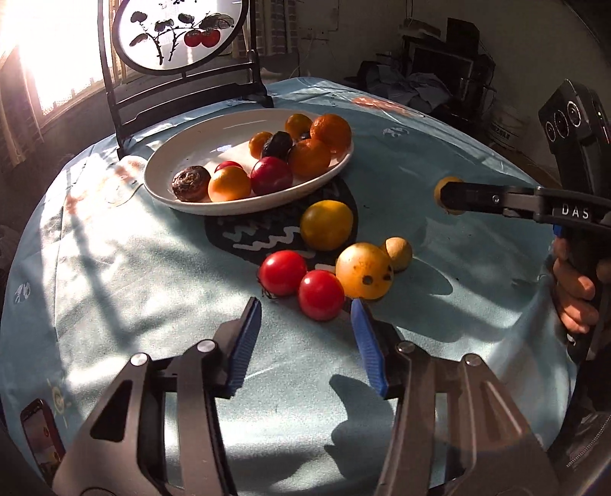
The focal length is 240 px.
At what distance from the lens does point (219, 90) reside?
43.9 cm

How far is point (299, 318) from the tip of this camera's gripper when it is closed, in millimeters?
22

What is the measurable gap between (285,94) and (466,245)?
1.825ft

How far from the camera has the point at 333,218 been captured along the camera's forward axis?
0.550ft

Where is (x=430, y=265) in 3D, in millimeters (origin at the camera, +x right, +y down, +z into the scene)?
(103, 19, 174)

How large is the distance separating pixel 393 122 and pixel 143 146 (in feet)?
1.55

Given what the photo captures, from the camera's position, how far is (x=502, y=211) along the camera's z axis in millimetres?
108

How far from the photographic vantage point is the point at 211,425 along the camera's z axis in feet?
0.14

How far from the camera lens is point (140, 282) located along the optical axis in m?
0.16

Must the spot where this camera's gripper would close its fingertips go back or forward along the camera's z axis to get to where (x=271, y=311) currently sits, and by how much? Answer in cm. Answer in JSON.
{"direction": "forward", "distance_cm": 1.9}

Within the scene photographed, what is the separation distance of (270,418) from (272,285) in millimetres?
84

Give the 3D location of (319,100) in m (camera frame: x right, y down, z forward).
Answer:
(0.032, -0.324, 0.469)

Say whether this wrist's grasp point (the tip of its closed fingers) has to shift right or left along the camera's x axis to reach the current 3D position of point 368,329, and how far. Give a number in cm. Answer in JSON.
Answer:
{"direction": "right", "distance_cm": 2.6}

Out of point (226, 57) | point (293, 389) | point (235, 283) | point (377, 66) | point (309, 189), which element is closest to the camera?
point (293, 389)

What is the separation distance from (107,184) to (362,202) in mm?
375

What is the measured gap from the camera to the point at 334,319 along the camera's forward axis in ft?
0.48

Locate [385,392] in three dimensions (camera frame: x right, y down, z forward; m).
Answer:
(0.026, 0.050, 0.062)

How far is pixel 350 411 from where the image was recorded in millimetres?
105

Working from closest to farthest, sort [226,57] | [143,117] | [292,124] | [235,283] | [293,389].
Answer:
[293,389], [235,283], [292,124], [143,117], [226,57]

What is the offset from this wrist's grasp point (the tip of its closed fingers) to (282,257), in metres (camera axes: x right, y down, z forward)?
(-0.015, -0.025, 0.020)

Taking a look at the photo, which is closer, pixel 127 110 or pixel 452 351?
pixel 452 351

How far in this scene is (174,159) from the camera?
27.4 centimetres

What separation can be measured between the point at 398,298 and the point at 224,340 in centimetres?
12.3

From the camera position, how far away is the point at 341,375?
12.1 cm

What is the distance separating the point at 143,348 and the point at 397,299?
185mm

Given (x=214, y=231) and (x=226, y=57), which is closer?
(x=214, y=231)

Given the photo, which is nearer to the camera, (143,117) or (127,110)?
(143,117)
